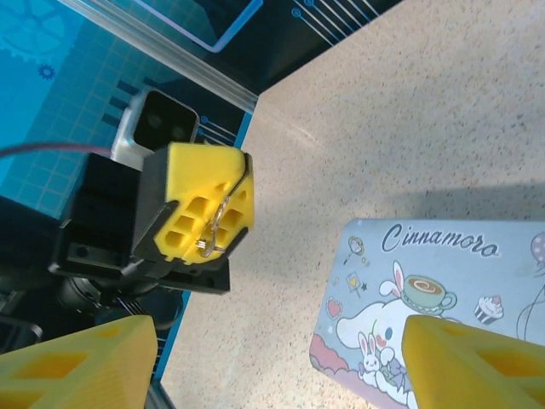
> How far from the camera would you say the key located at (215, 229) is? Tell me briefly.
17.0 cm or so.
> How far does the tin located at (442, 281) lie from the point of view of this shot? Answer in a sentence.
That's 20.8 cm.
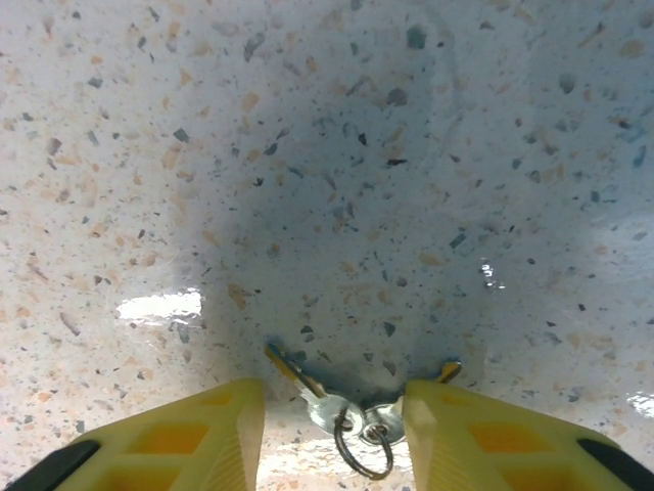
> How far from the camera would you say the keys located at (329, 408) is? Tell me briefly.
9.5 cm or so.
> How far does the spot at (230, 227) lie from the point of view of this shot? Answer in a sentence.
That's 8.1 cm.
